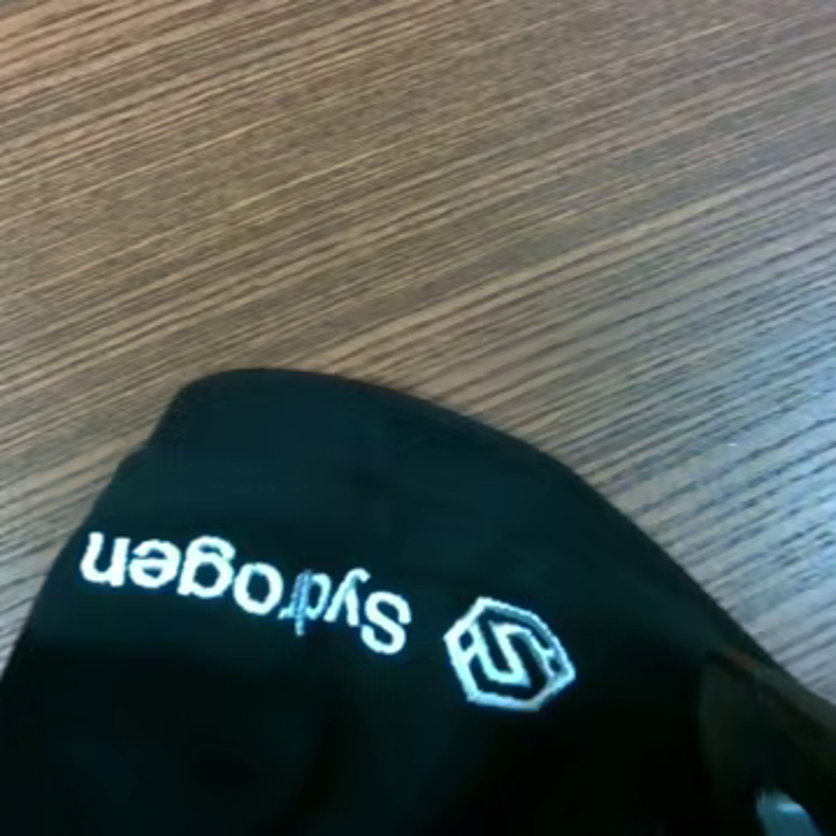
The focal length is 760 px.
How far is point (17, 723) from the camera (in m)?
0.103
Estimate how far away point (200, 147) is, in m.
0.144
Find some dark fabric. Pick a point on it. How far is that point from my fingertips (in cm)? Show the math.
Where the fingertips would meet: at (327, 686), depth ≈ 9.5 cm
Dark fabric: at (186, 721), depth ≈ 10.3 cm
Ahead = object depth − fingertip depth = 10.3 − 9.5 = 0.8 cm
Right of the fingertips ≈ -1.9 cm
Down from the fingertips ≈ 0.7 cm
Straight-line distance = √(ahead² + right² + down²) = √(0.8² + (-1.9)² + 0.7²) = 2.2 cm
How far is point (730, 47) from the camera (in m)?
0.151
